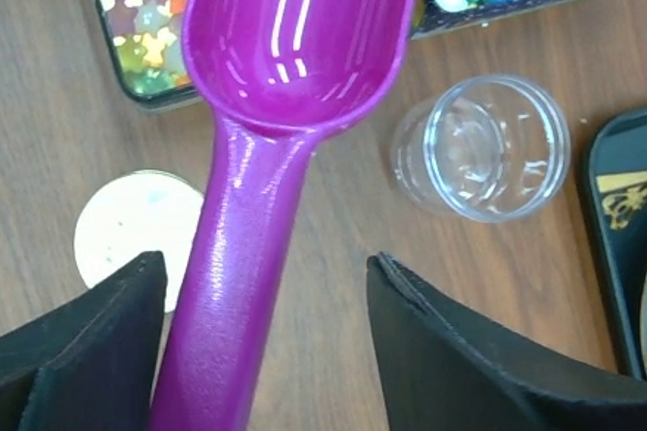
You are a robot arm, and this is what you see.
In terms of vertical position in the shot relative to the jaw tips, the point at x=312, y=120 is further up.
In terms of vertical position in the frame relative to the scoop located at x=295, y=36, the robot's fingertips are further down.
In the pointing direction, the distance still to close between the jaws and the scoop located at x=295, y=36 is 6.0cm.
